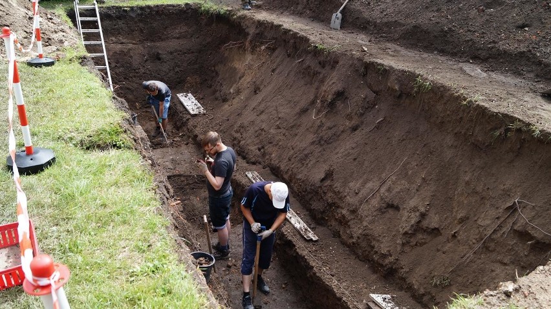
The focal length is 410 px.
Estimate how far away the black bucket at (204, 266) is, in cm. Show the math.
Endpoints: (192, 252), (208, 280)
Actual size ≈ 41.2 cm
Size in the image = √((208 − 192)² + (280 − 252)²) = 32 px
Depth = focal length × actual size / size in the image = 410 × 41.2 / 32 = 527.9 cm
